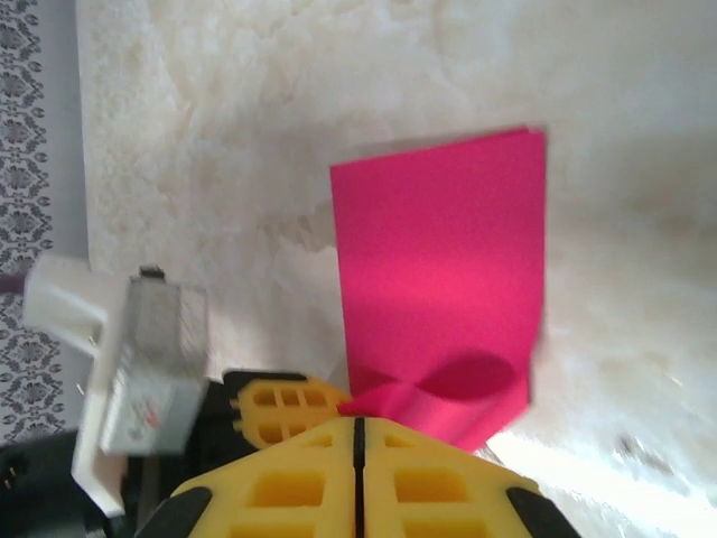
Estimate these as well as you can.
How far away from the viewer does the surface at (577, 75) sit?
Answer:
13.5 centimetres
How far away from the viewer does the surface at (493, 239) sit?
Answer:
15.8 centimetres
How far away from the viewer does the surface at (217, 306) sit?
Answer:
32.5 centimetres
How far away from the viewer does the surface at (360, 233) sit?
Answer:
20.8 centimetres
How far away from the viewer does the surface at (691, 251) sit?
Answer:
11.7 centimetres
